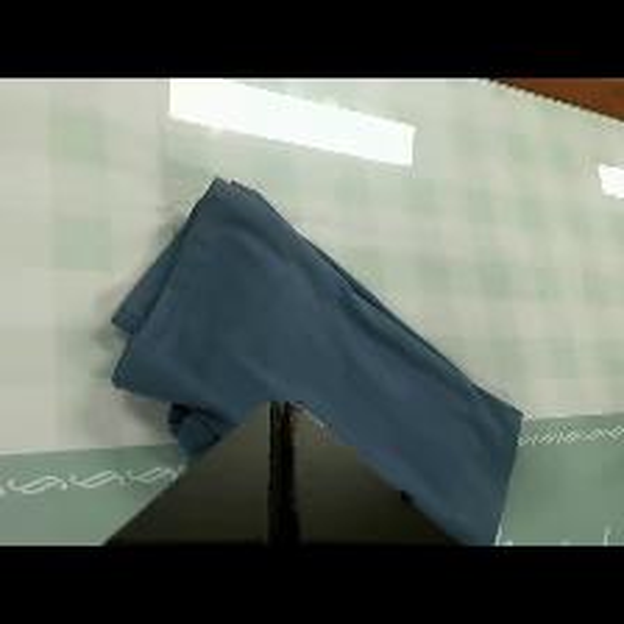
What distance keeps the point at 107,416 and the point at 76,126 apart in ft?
0.642

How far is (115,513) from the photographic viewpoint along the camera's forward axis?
39.8 cm

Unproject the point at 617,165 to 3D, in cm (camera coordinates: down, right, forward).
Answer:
(-18.4, 38.2, 78.4)

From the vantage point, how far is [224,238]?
45.8 centimetres

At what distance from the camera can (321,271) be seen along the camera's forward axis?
503 millimetres

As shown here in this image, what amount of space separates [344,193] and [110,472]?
11.51 inches

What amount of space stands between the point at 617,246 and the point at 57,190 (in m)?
0.596

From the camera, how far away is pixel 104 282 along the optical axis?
430 mm

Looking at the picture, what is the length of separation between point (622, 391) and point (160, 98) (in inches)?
20.59

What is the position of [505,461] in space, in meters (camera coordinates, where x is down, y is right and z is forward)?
(0.116, 0.180, 0.562)

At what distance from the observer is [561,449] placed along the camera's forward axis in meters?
0.608

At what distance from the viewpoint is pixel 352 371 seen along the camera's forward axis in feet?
1.656

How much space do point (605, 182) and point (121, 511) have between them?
64.5cm

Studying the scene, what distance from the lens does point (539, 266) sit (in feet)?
2.165

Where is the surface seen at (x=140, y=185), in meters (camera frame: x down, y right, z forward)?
(-0.095, -0.104, 0.462)

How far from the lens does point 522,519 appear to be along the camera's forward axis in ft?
1.844

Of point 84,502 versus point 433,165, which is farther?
point 433,165

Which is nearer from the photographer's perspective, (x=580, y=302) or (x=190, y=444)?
(x=190, y=444)

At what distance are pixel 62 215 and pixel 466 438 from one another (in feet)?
1.158

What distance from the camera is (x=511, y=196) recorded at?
0.666 m
